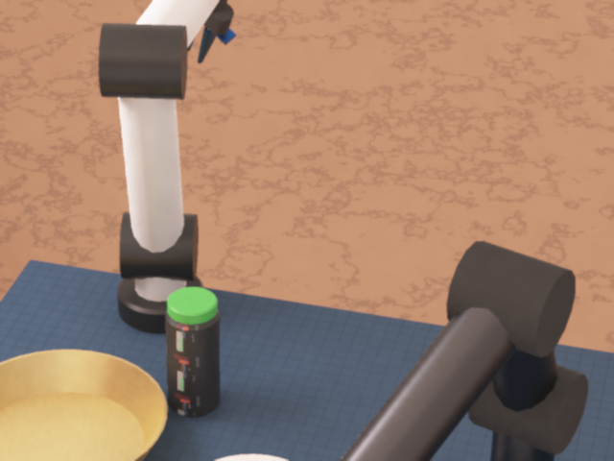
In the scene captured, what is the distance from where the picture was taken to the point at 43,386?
84.15 inches

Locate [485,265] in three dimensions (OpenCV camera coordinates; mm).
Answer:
(164, 32, 1693)

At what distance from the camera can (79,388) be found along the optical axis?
214.1 cm

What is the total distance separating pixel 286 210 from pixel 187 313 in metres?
1.845

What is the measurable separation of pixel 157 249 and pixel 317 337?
0.224 metres

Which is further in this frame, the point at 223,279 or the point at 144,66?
the point at 223,279

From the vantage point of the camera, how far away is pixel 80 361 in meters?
2.140

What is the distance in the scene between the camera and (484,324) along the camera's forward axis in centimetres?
168.1

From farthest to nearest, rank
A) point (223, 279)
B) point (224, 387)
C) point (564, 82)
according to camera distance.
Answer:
point (564, 82), point (223, 279), point (224, 387)

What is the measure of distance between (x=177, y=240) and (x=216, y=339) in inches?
7.16

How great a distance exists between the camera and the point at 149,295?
88.41 inches

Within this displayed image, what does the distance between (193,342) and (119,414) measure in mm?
136

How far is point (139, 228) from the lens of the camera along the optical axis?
217.6 cm

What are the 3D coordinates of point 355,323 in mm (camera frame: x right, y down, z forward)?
(60, 114, 2278)

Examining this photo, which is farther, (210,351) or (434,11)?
(434,11)

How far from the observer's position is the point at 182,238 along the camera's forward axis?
220.3cm

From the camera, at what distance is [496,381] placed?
1.792 m

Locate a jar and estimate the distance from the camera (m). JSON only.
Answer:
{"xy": [193, 351], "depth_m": 2.056}
